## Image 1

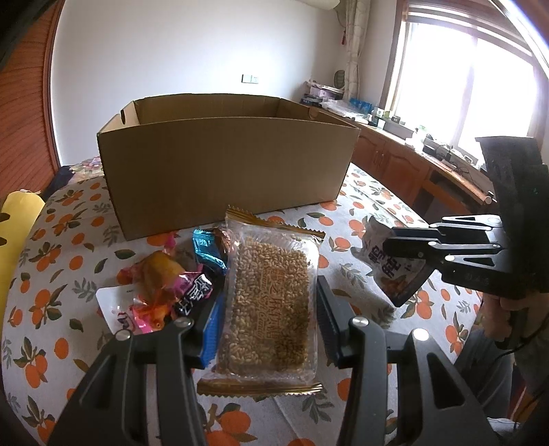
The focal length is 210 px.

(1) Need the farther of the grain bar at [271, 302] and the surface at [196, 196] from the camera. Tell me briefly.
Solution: Farther: the surface at [196, 196]
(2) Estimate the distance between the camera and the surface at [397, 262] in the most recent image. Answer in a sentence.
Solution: That's 17.0 centimetres.
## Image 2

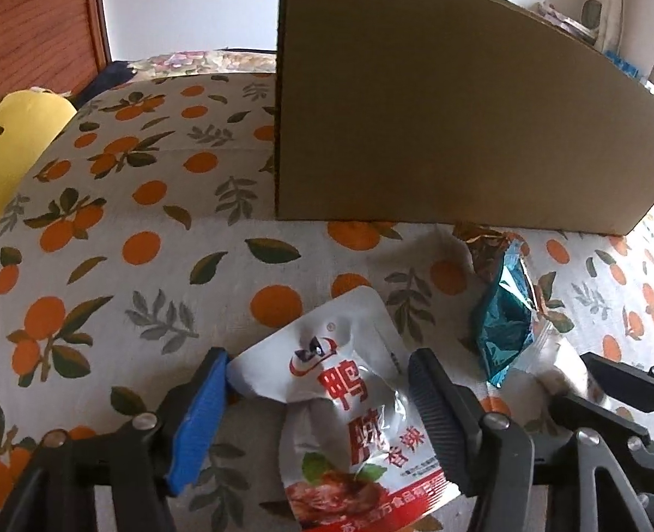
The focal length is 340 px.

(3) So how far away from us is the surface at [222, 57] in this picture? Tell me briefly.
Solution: Depth: 91.5 centimetres.
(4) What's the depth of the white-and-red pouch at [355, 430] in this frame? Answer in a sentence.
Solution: That's 10.0 centimetres.
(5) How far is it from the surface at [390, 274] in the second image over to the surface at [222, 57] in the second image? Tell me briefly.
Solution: Approximately 109.6 centimetres.
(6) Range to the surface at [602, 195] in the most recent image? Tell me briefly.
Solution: 16.4 centimetres from the camera.
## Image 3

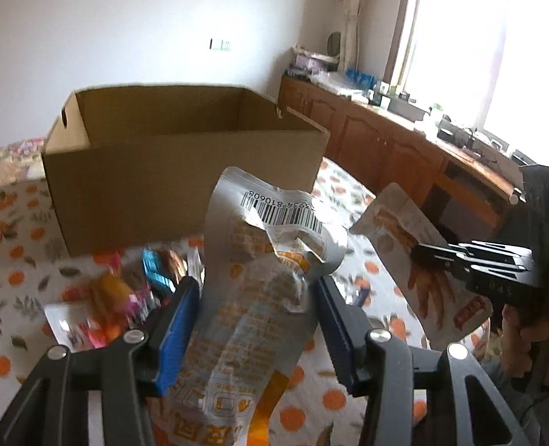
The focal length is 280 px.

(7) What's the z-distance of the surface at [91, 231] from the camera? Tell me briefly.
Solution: Looks like 22.5 centimetres.
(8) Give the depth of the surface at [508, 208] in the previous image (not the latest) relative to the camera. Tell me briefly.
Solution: 17.2 centimetres or so.
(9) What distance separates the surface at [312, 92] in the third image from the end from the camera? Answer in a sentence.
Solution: The camera is 185.4 centimetres from the surface at [312, 92] in the third image from the end.
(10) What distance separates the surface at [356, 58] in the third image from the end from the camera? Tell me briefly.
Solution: Around 146.8 centimetres.
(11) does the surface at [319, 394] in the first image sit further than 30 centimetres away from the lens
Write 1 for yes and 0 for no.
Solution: 0
